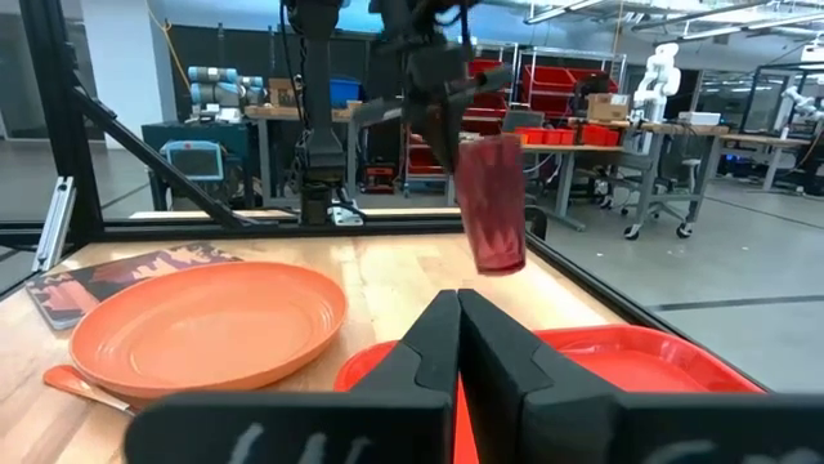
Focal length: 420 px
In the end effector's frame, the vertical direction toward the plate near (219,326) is down.
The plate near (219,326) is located 411 millimetres from the end effector's fingertips.
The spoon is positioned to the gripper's left.
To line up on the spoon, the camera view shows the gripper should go down.
